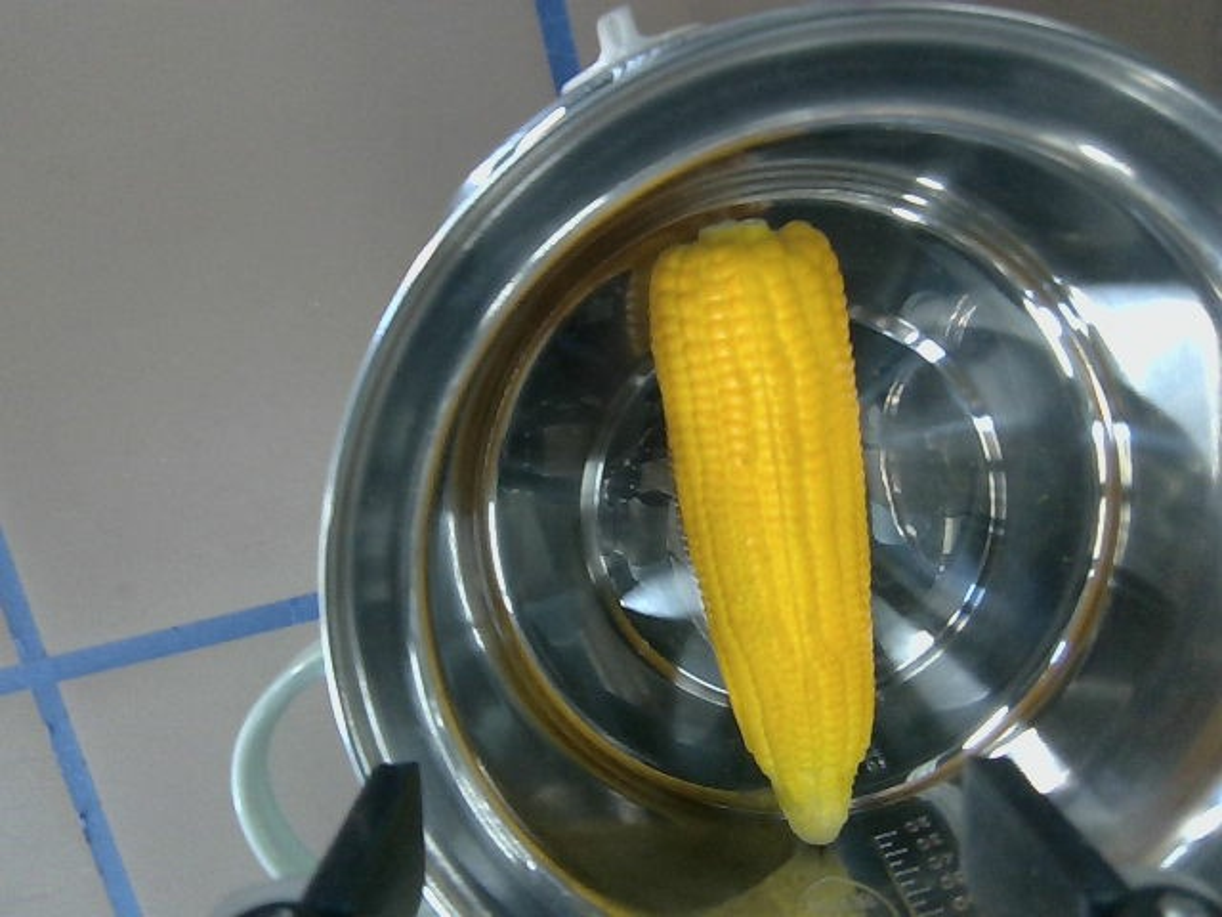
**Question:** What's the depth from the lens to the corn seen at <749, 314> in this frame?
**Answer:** Looks like 21.7 cm.

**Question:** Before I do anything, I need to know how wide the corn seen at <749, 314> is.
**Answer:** About 4.7 cm.

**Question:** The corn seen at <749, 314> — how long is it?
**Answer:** close to 17.1 cm

